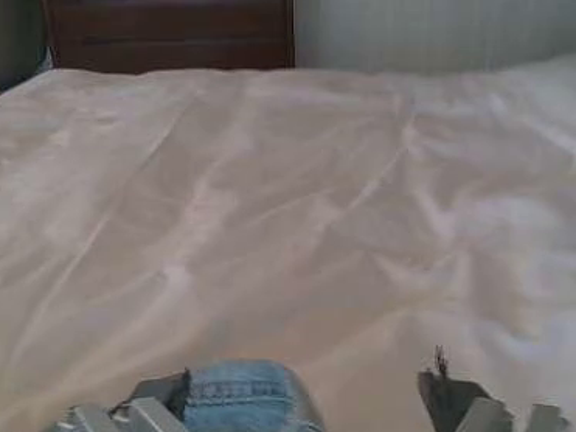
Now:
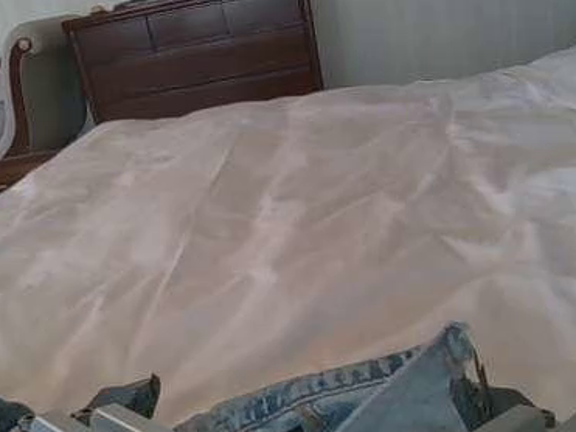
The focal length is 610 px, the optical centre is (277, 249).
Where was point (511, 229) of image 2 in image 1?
[446, 257]
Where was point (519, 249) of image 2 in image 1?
[449, 281]
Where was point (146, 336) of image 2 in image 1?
[37, 329]
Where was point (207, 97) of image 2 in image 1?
[173, 54]
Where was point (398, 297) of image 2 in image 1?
[314, 320]
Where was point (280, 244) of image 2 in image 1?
[202, 241]
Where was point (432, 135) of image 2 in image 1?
[387, 137]
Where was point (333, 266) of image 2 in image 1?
[252, 275]
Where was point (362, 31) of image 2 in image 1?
[342, 9]
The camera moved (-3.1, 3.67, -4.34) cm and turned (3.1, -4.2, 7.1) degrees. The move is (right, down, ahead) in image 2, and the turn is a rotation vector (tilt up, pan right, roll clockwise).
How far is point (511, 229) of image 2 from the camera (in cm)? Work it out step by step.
In image 1: (446, 257)
Lens distortion: small
With the camera's turn undone = (446, 257) rotated by (-3.1, 4.2, -7.1) degrees = (497, 266)
Disparity in y = 266 - 229 = 37 px
Pixels from centre = 266 - 249 = 17 px
Depth = (focal length × move down - pixels from centre × move ahead) / disparity = (610 × 3.67 - 17 × (-4.34)) / 37 = (2238.7 - (-73.78)) / 37 = 2312.48 / 37 = 62.5 cm
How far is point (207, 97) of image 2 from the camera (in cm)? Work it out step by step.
In image 1: (173, 54)
Lens distortion: small
With the camera's turn undone = (173, 54) rotated by (-3.1, 4.2, -7.1) degrees = (199, 103)
Disparity in x = 199 - 207 = -8 px, too small to triangulate
Depth ≈ 292.9 cm
